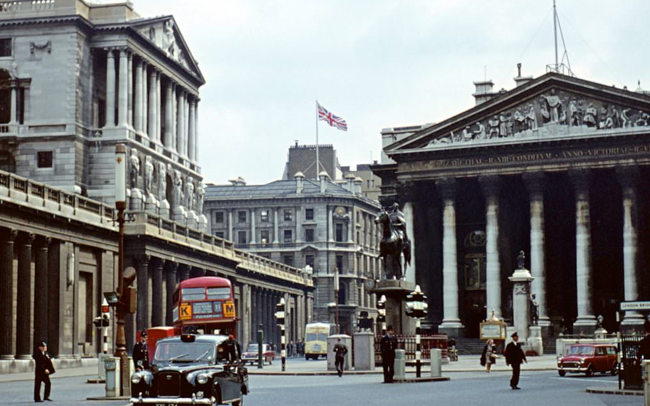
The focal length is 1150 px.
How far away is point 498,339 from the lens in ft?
211

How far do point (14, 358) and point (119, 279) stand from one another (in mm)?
28067

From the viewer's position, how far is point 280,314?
205 ft

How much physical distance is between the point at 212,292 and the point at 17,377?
1366 centimetres

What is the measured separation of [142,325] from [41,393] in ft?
135

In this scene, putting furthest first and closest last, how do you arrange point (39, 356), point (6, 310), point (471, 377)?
point (6, 310), point (471, 377), point (39, 356)

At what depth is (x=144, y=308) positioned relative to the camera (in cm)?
7547

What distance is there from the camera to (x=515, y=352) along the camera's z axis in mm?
35684

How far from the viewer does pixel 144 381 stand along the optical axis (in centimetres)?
2263

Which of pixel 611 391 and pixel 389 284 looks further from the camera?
pixel 389 284

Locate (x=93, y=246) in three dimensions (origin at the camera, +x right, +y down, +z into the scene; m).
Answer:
(-13.76, 2.61, 68.21)

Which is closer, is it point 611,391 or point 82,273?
point 611,391

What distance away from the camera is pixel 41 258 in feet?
200

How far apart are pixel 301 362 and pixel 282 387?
38.7 metres

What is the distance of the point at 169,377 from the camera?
2278cm

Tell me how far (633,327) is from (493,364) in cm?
2273

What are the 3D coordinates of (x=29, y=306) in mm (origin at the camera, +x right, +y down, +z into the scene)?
(-15247, 5354, 59005)

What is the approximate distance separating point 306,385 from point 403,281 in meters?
10.2

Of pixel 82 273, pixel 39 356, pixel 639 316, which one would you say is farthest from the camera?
pixel 639 316

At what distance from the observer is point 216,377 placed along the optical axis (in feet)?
76.8

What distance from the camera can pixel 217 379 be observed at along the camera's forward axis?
23.5 m

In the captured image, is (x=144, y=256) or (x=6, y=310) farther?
(x=144, y=256)

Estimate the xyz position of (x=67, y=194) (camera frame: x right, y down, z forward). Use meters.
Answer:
(-14.70, -0.47, 65.44)
